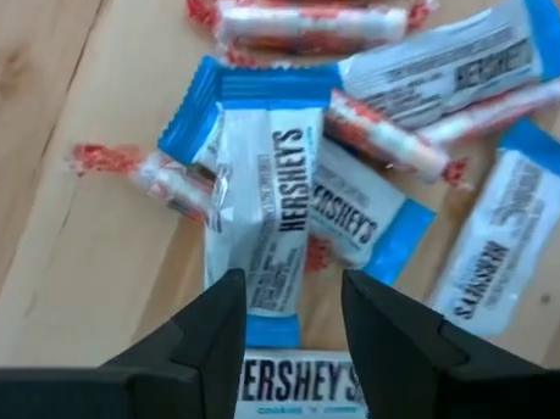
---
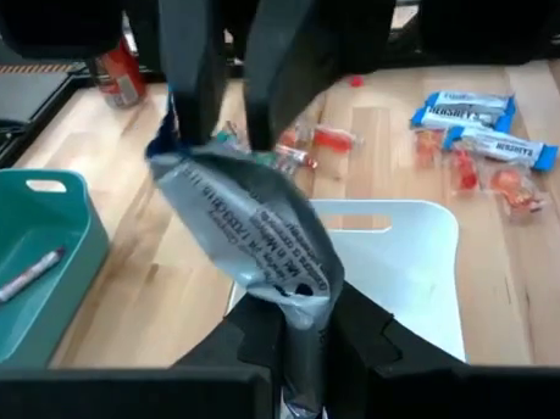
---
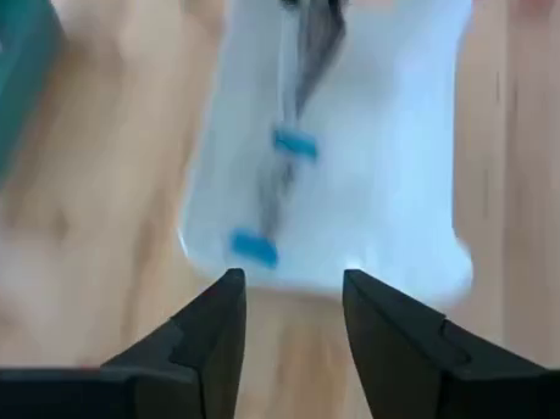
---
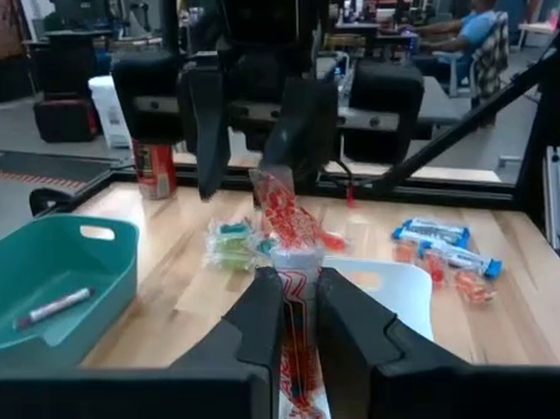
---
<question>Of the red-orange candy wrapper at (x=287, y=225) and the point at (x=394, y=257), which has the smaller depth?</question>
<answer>The red-orange candy wrapper at (x=287, y=225) is closer.</answer>
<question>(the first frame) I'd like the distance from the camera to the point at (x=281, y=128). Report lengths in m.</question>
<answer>0.114 meters or so.</answer>
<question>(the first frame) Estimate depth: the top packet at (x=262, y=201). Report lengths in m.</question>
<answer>0.110 meters from the camera.</answer>
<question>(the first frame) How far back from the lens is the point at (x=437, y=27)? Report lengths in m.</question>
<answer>The point at (x=437, y=27) sits about 0.131 meters away.</answer>
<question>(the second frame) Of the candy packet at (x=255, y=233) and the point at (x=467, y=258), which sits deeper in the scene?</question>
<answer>The point at (x=467, y=258) is further away.</answer>
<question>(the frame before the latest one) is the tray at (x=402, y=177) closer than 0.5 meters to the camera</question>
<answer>yes</answer>
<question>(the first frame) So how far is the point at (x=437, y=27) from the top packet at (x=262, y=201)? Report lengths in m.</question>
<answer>That's roughly 0.082 meters.</answer>
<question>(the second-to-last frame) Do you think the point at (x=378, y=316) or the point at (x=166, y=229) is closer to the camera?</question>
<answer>Going with the point at (x=378, y=316).</answer>
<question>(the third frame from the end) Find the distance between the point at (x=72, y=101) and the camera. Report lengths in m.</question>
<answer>About 0.611 meters from the camera.</answer>
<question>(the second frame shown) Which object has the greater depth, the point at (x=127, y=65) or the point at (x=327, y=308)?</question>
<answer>The point at (x=127, y=65) is deeper.</answer>
